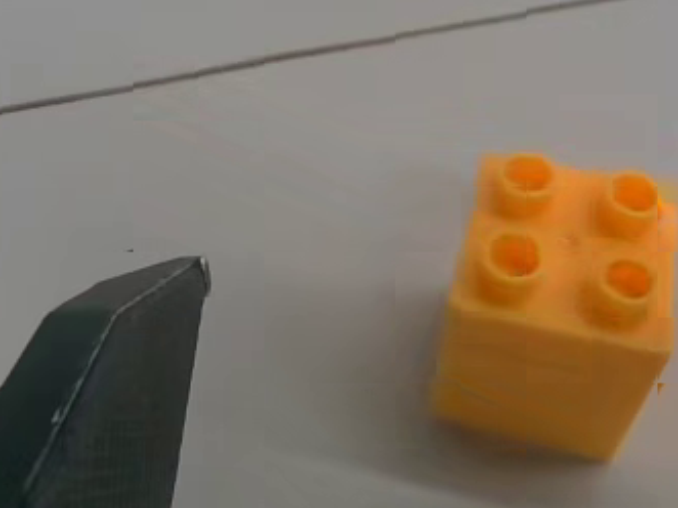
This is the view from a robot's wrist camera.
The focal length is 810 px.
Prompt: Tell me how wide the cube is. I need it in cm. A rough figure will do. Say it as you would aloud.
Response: three centimetres

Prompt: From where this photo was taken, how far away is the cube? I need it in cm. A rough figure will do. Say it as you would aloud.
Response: eleven centimetres

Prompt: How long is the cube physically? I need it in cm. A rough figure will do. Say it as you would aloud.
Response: four centimetres

